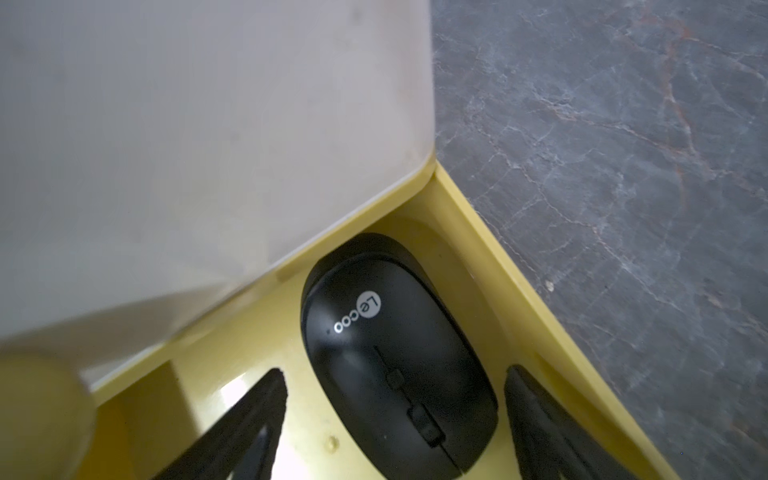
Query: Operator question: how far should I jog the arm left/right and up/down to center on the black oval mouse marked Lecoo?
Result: 0.1 centimetres right / 0.6 centimetres up
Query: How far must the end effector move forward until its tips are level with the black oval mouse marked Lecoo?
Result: 0.6 centimetres
